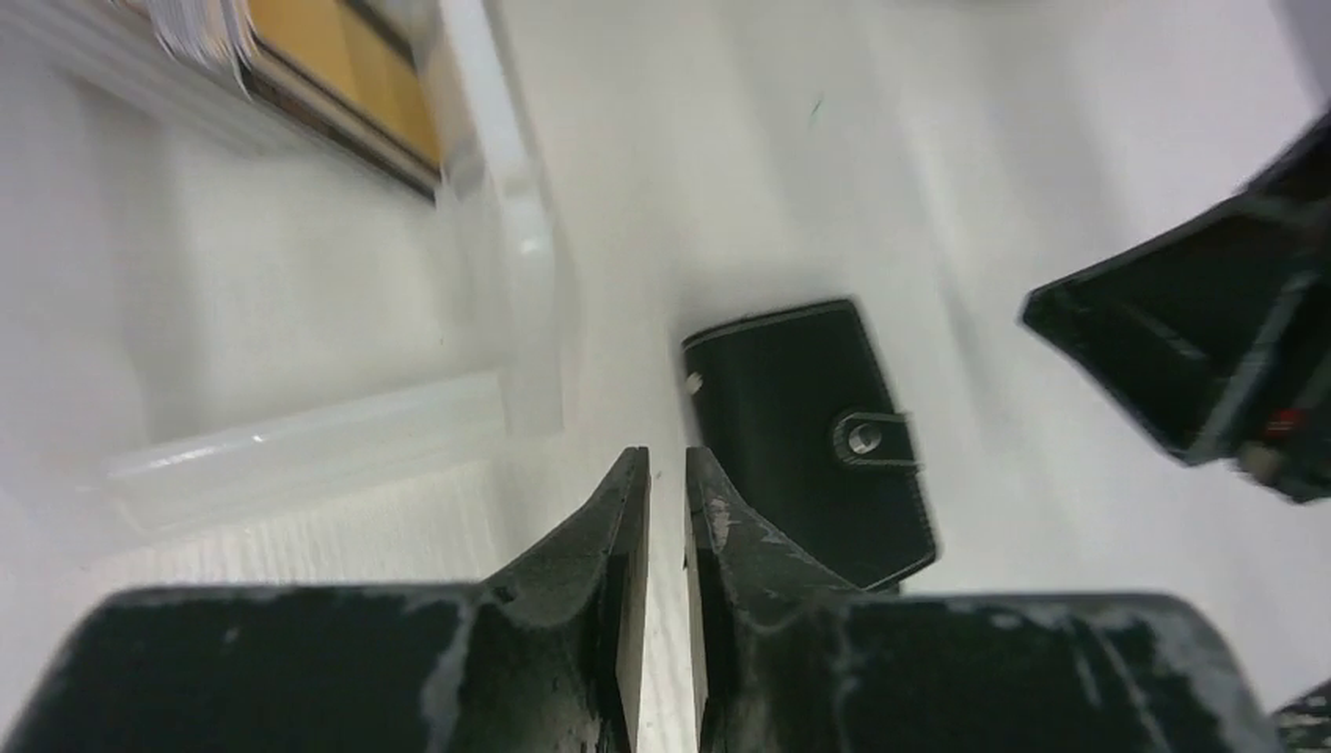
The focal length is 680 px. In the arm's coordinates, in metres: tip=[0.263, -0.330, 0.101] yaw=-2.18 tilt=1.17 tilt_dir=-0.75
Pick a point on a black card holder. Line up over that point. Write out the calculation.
Black card holder: at (801, 422)
Spot straight below the gripper: (589, 498)
Offset right in the image ≈ 0.071 m
Offset up in the image ≈ 0.026 m
Image right, in the arm's axes = (cos(yaw), sin(yaw)) = (cos(-2.18), sin(-2.18)) = (-0.572, -0.820)
Image up, in the arm's axes = (-sin(yaw), cos(yaw)) = (0.820, -0.572)
Move = offset right × image right + offset up × image up = 0.071 × (-0.572, -0.820) + 0.026 × (0.820, -0.572) = (-0.019, -0.073) m
Goal = tip + move = (0.263, -0.330) + (-0.019, -0.073) = (0.244, -0.403) m
Distance to move = √((-0.019)² + (-0.073)²) = 0.075 m
Already lined up (within 0.02 m)? 0.075 ≥ 0.02, so no
